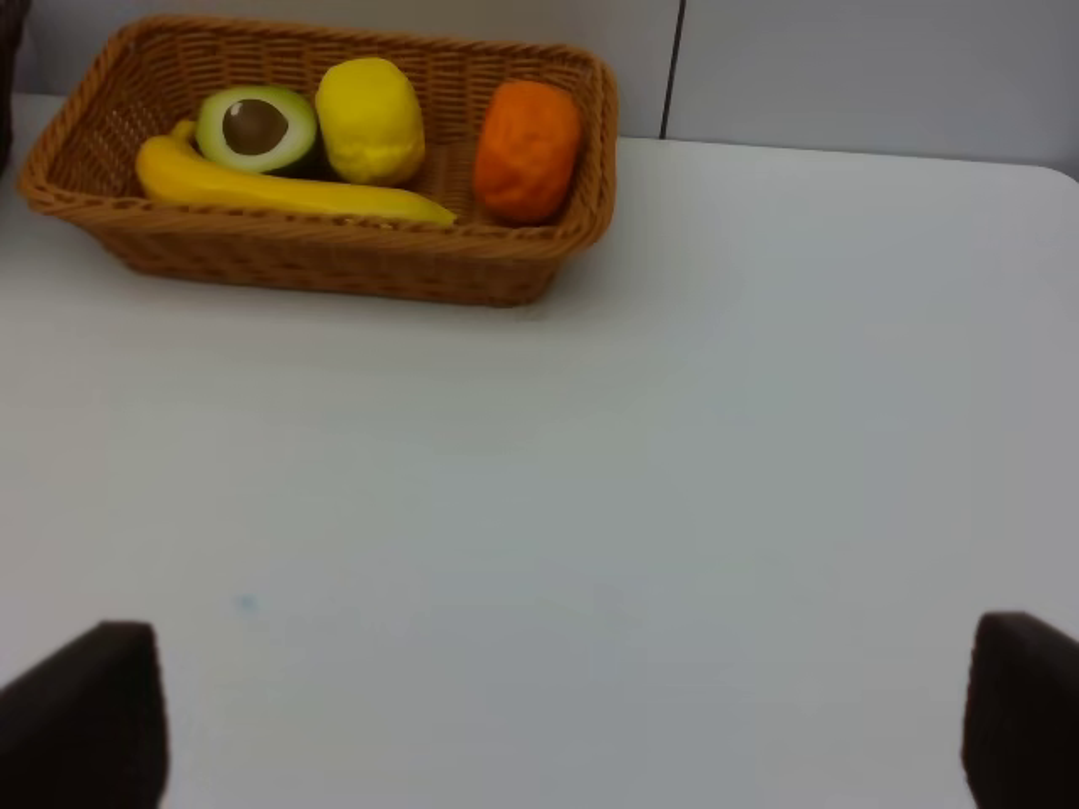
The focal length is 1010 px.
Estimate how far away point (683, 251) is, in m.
0.602
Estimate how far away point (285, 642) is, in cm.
41.5
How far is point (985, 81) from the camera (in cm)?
63.9
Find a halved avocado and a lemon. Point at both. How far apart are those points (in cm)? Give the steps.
Halved avocado: at (260, 130), depth ≈ 55.9 cm
Lemon: at (365, 101), depth ≈ 55.2 cm
Difference in the image plane ≈ 6.0 cm
Depth difference = 55.9 - 55.2 = 0.7 cm
Total distance = √(difference in the image plane² + depth difference²) = √(6.0² + 0.7²) = 6.0 cm
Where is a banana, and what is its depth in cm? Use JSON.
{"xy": [174, 176], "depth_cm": 54.2}
